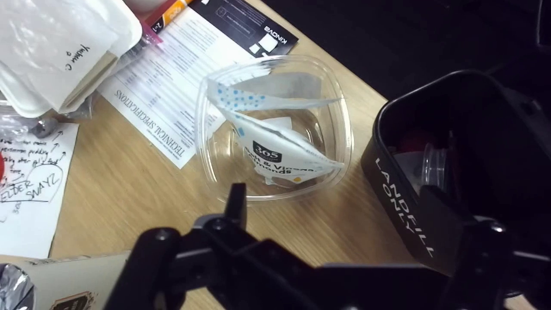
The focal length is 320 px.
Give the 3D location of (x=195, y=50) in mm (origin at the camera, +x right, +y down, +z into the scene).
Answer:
(-133, -177, 523)

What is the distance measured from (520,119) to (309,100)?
7.83 inches

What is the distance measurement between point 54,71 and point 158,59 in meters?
0.147

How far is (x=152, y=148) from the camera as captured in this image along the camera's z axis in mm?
491

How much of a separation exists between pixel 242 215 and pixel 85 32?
45.6 centimetres

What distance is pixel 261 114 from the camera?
1.601 feet

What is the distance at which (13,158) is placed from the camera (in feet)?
1.654

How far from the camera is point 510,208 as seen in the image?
346 mm

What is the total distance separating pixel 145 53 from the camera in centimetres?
53.0

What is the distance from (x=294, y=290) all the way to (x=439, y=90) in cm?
30.8

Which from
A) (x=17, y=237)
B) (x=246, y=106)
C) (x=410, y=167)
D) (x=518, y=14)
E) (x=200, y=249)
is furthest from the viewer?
(x=518, y=14)

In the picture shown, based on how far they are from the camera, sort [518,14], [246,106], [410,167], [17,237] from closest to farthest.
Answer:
[246,106] → [410,167] → [17,237] → [518,14]

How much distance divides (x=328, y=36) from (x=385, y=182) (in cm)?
134.7

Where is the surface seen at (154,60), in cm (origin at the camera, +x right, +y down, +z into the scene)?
(-20.2, -16.0, 52.5)

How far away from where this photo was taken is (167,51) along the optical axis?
1.729ft

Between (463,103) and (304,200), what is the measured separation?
0.228 metres

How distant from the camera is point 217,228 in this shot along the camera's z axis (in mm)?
112

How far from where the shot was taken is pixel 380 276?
0.303ft

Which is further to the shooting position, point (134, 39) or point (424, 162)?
point (134, 39)

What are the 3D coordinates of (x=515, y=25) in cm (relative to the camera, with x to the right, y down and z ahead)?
(108.9, -59.9, 143.8)

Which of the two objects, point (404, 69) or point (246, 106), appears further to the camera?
point (404, 69)

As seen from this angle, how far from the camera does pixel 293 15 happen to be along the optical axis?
1.564 m

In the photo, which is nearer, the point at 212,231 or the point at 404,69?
the point at 212,231
